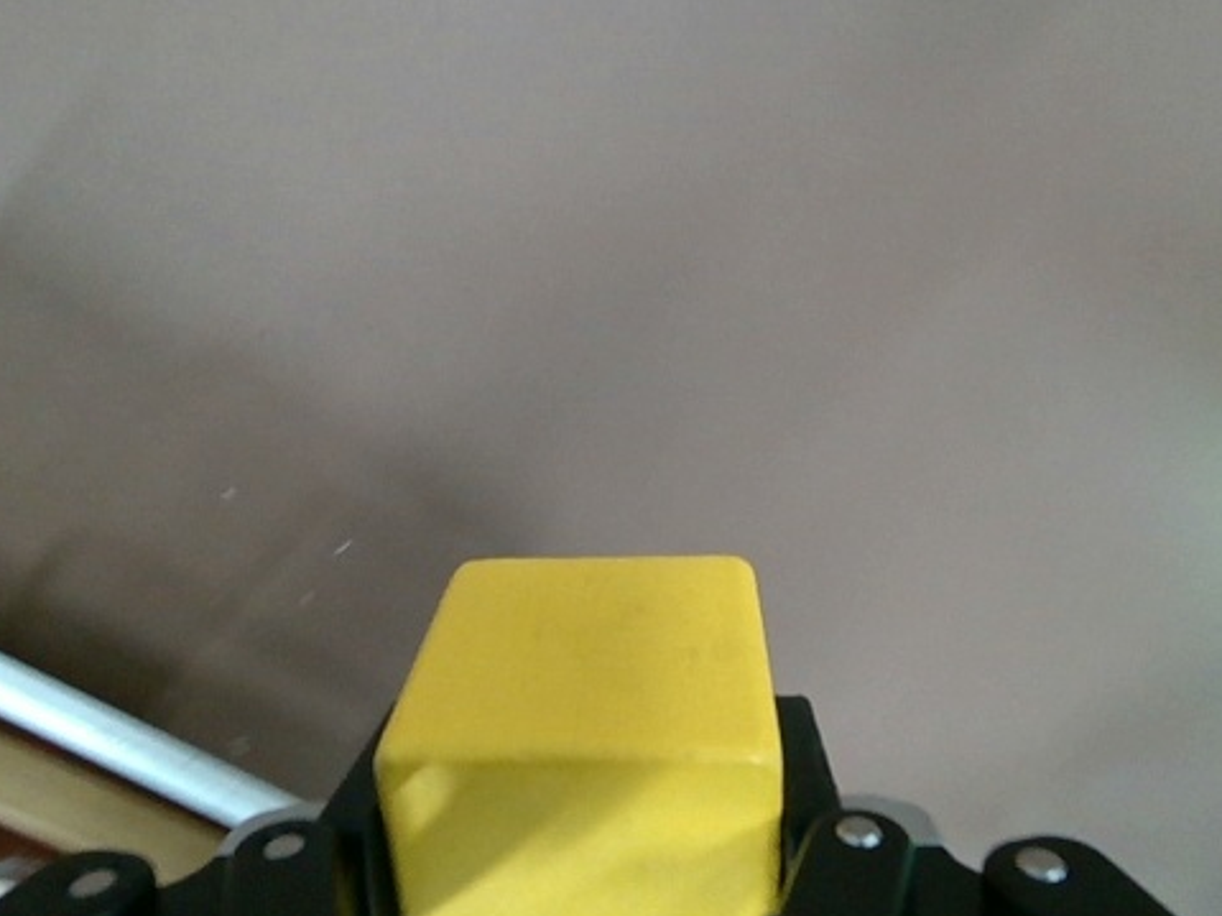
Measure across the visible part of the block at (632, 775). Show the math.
Actual span ≈ 4.8 cm
Endpoints: (378, 775), (779, 775)
Apparent span = 779 - 378 = 401 px
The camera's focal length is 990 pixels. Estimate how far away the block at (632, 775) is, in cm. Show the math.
Distance from the camera = focal length * actual span / apparent span = 990 * 4.8 / 401 = 11.9 cm
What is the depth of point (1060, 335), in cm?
46.7
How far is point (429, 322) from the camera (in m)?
0.420
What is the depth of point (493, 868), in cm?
12.2
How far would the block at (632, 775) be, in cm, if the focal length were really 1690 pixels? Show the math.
Distance from the camera = focal length * actual span / apparent span = 1690 * 4.8 / 401 = 20.2 cm
